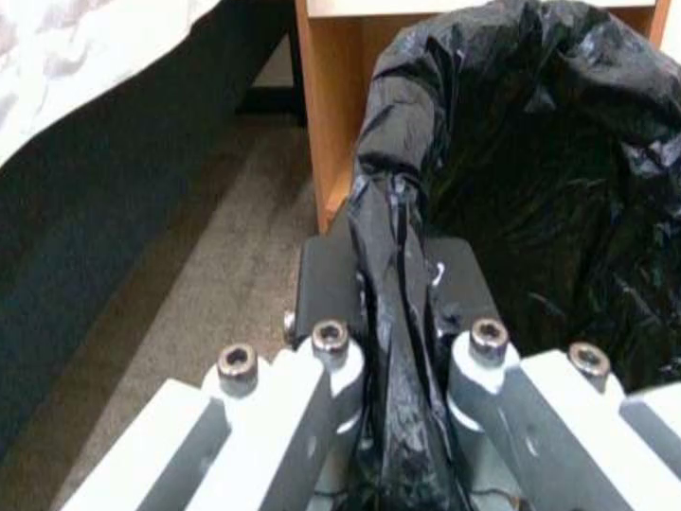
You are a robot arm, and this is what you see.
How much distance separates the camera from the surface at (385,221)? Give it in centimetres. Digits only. 11.4
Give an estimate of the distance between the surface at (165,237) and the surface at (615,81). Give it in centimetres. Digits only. 73.6
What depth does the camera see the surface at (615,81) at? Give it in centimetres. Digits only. 17.2
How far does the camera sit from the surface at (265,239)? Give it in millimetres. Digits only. 760
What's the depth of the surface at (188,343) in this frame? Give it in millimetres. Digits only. 628
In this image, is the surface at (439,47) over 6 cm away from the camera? Yes.
